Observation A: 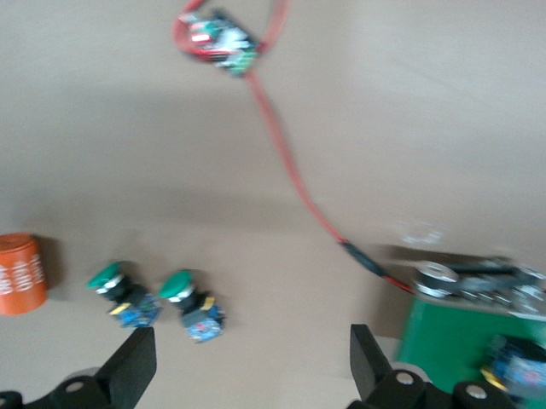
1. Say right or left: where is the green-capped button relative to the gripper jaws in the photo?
left
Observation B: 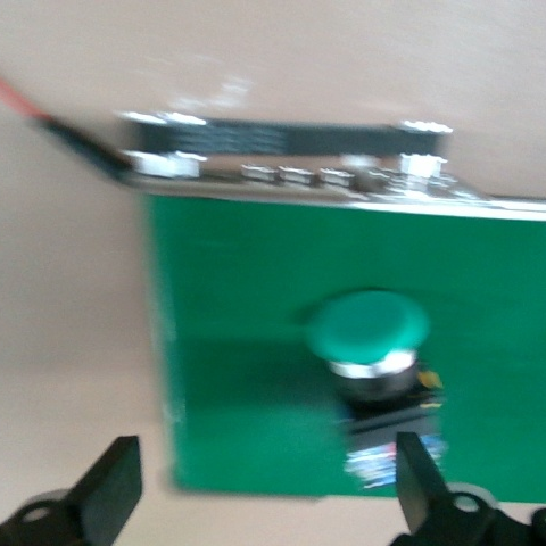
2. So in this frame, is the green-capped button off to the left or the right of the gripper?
right
